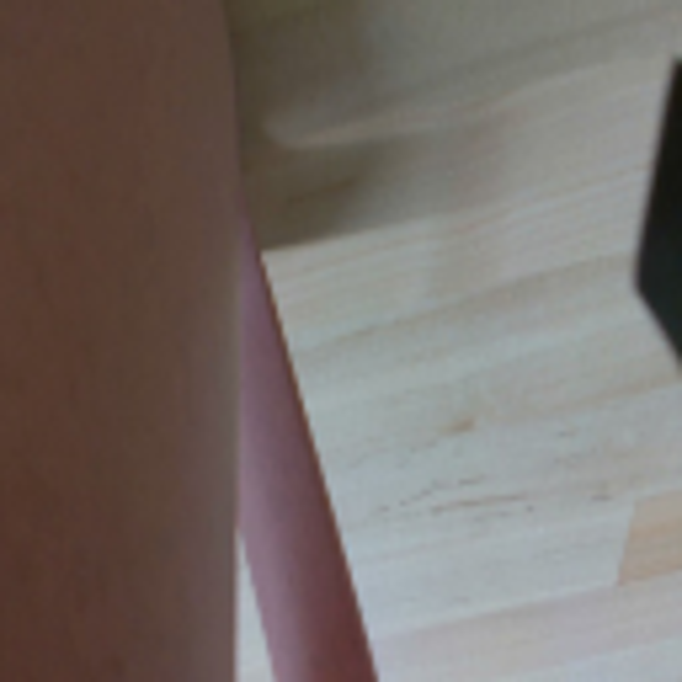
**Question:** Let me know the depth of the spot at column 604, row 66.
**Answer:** 12.5 cm or so.

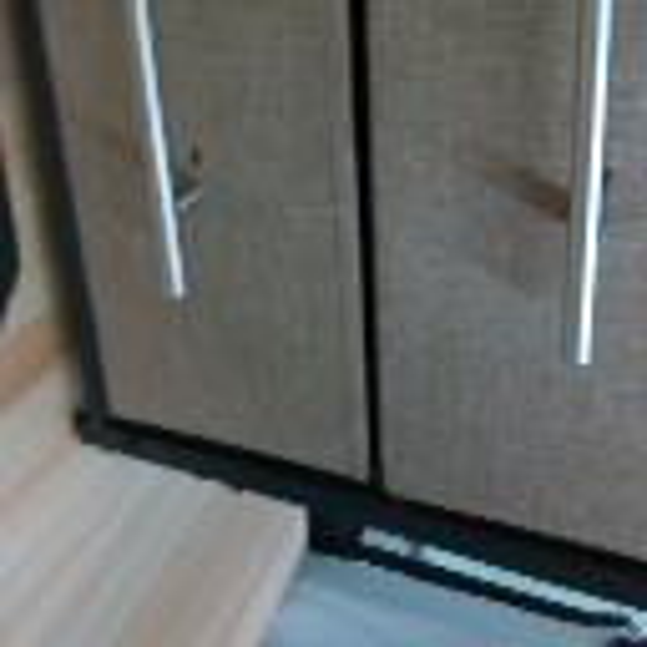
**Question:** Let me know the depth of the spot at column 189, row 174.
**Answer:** 36.4 cm or so.

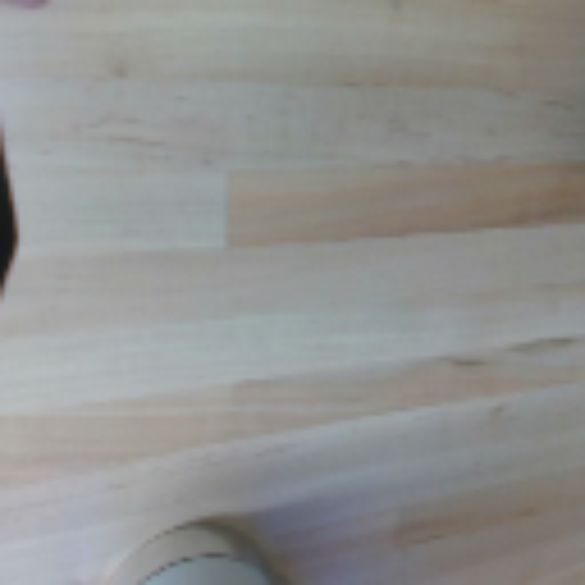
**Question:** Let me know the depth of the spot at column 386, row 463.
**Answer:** 43.3 cm or so.

